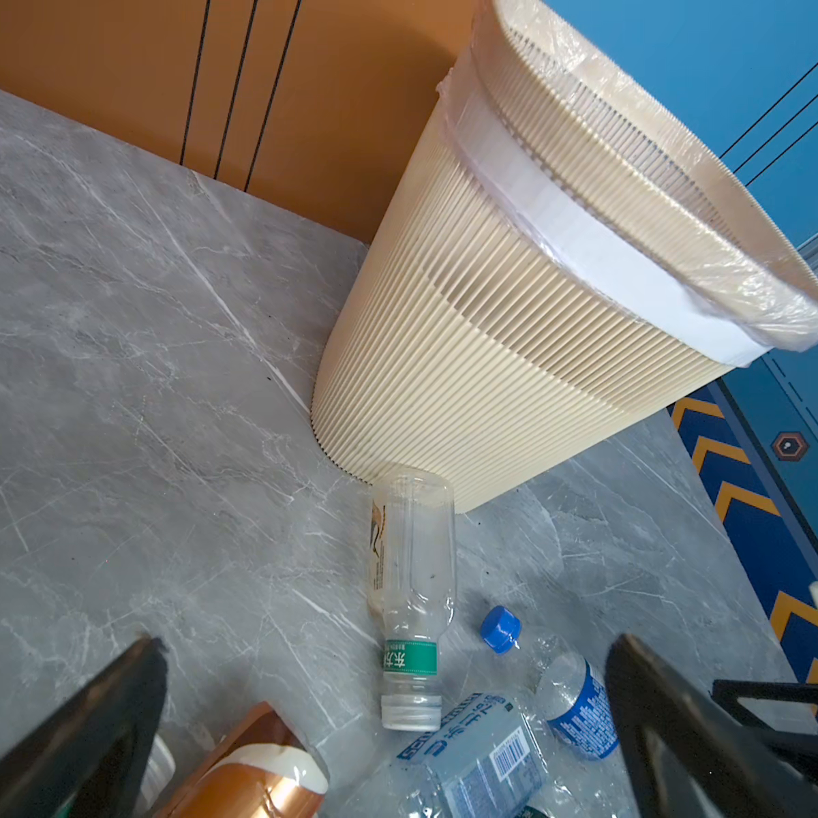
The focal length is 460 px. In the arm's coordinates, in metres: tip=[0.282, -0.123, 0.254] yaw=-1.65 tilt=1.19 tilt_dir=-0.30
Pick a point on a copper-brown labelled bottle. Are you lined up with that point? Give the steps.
Copper-brown labelled bottle: pixel (247, 779)
Spot straight below the gripper: (175, 749)
Error right in the picture: about 0.026 m
Error up in the picture: about -0.013 m
Picture right, in the arm's axes = (cos(yaw), sin(yaw)) = (cos(-1.65), sin(-1.65)) = (-0.079, -0.997)
Picture up, in the arm's axes = (-sin(yaw), cos(yaw)) = (0.997, -0.079)
Move = error right * picture right + error up * picture up = 0.026 * (-0.079, -0.997) + (-0.013) * (0.997, -0.079) = (-0.015, -0.025) m
Target = tip + move = (0.282, -0.123) + (-0.015, -0.025) = (0.267, -0.148) m
Length of the move = sqrt((-0.015)^2 + (-0.025)^2) = 0.029 m
Lined up (within 0.02 m)? 0.029 >= 0.02, so no
